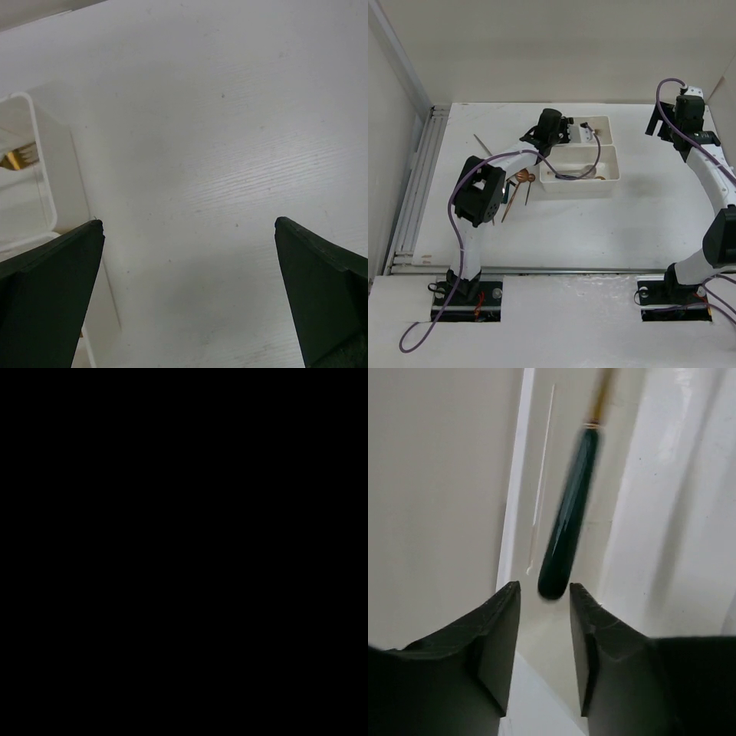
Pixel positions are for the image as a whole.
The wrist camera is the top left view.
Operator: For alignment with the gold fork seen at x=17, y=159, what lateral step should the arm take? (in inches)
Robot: I'd say 8.8 in to the left.
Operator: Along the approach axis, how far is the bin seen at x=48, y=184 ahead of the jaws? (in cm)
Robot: That'd be 9.9 cm.
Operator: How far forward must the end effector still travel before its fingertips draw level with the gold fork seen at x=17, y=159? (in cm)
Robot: Approximately 18.9 cm.
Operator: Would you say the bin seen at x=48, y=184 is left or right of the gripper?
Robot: I'm going with left.
